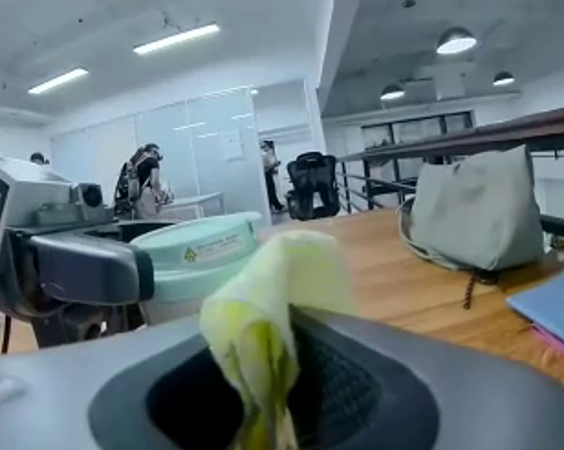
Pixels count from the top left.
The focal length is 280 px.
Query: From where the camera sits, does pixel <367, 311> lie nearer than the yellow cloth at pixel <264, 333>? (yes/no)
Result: No
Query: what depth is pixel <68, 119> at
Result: 4309 mm
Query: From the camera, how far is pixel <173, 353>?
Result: 74 mm
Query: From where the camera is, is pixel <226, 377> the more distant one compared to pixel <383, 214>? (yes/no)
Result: No
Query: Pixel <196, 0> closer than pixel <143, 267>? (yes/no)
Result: No
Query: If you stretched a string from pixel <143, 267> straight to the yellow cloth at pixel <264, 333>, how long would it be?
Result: 56 mm
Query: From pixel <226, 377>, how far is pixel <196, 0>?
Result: 4439 mm
